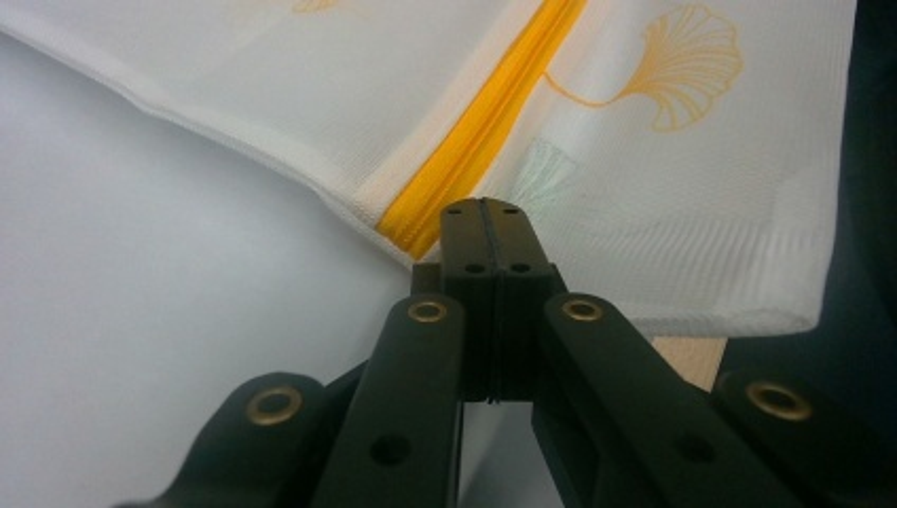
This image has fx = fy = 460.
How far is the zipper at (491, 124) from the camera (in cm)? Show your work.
Real span: about 1.4 cm
Opposite edges: (467, 106), (506, 135)
Apparent span = sqrt((506 - 467)^2 + (135 - 106)^2) = 49 px
Depth = focal length * real span / apparent span = 460 * 1.4 / 49 = 13.1 cm
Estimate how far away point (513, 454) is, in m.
0.095
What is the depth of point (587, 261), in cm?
10.3
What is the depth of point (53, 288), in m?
0.107
